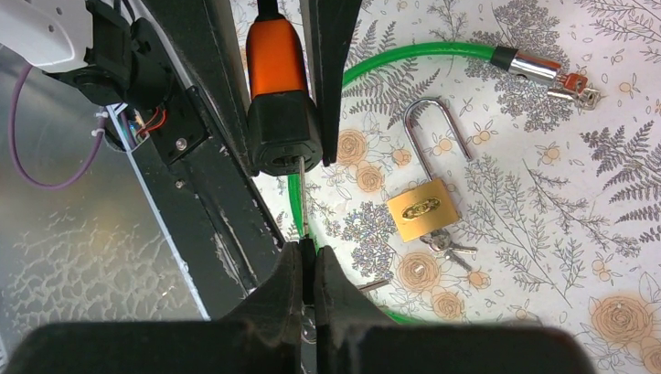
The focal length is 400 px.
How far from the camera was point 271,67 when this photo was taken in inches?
4.82

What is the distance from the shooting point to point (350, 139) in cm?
42.5

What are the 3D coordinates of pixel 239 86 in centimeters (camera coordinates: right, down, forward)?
(-2.9, -3.2, 12.5)

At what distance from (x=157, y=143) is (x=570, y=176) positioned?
0.456 meters

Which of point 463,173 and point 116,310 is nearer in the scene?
point 463,173

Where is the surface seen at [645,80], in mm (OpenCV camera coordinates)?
(272, -91, 353)

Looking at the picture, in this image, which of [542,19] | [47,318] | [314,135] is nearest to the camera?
[314,135]

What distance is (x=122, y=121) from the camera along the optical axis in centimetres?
52.1

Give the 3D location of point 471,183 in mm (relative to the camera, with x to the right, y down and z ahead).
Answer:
(135, -3, 386)

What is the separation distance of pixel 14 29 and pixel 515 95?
43.4 cm

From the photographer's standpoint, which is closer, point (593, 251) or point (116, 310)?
point (593, 251)

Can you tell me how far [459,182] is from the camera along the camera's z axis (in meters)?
0.389

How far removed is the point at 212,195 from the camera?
0.468 meters

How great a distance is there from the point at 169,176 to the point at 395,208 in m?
0.284

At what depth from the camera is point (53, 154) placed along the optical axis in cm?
55.4

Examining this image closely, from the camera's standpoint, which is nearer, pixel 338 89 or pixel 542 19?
pixel 338 89

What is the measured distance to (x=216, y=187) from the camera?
468 millimetres

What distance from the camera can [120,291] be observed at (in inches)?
19.45

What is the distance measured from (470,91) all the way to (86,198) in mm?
502

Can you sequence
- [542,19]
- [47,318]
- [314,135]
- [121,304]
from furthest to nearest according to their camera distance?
[47,318] → [121,304] → [542,19] → [314,135]

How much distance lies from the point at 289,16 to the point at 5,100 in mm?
482

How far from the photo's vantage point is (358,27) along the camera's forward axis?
43.6cm

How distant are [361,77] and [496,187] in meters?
0.178
